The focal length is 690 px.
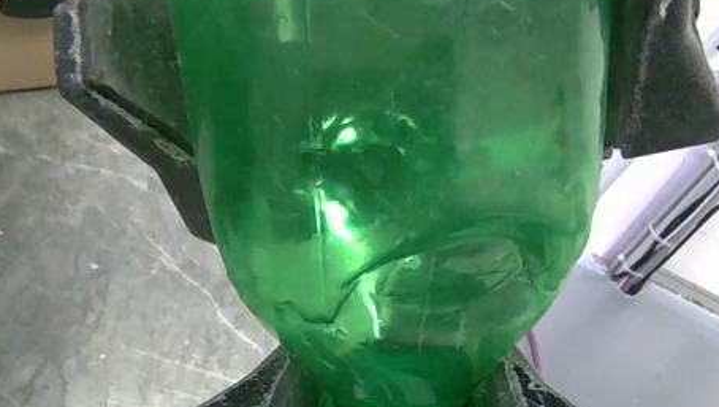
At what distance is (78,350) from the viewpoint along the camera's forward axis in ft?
1.501

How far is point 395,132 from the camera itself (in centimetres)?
8.9

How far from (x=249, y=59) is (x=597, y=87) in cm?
4.8

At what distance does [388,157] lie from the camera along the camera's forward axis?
0.297 ft

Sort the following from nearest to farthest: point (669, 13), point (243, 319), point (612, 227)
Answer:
point (669, 13) → point (243, 319) → point (612, 227)

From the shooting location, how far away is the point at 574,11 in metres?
0.089

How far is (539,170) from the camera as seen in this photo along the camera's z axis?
93 mm

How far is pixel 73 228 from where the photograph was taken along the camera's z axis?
532 millimetres

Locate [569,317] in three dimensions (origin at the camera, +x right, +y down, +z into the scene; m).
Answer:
(0.225, 0.122, 0.704)

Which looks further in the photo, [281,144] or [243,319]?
[243,319]

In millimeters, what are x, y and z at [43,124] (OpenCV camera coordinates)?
(-260, -64, 607)

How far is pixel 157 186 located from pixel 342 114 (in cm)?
54.2

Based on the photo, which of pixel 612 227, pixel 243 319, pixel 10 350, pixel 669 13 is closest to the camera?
pixel 669 13

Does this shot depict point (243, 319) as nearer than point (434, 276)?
No

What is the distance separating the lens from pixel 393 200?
0.092 m

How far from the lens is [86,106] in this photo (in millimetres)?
91

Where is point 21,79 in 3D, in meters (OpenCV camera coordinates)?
(-0.275, -0.100, 0.605)

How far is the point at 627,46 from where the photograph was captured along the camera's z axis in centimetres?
9.7

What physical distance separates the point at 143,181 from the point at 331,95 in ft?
1.782

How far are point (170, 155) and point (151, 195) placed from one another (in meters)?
0.509

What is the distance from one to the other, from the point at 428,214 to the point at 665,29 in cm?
4.1

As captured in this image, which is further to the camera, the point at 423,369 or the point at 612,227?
the point at 612,227

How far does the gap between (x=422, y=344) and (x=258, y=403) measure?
0.025 meters
